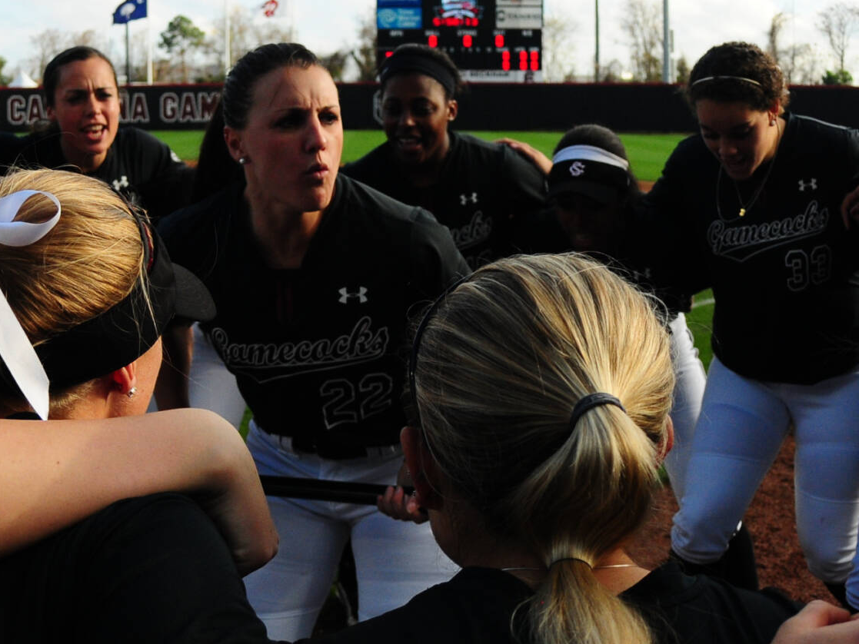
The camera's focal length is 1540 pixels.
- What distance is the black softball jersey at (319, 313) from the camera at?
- Looks like 2233mm.
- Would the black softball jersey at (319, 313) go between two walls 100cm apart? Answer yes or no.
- Yes
